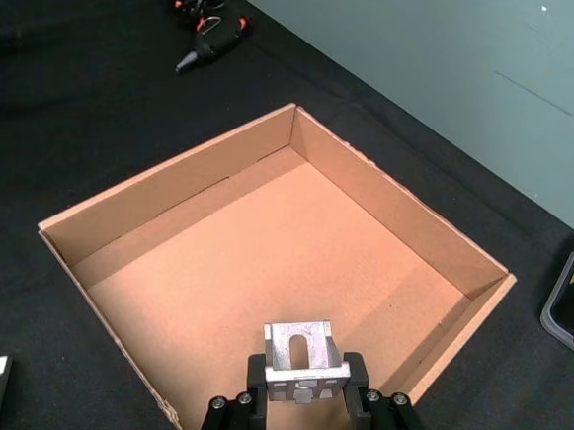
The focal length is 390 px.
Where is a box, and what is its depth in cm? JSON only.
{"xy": [269, 224], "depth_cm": 28.2}
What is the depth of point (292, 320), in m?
0.242
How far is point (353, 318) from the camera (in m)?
0.249
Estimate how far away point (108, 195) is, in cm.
23.3
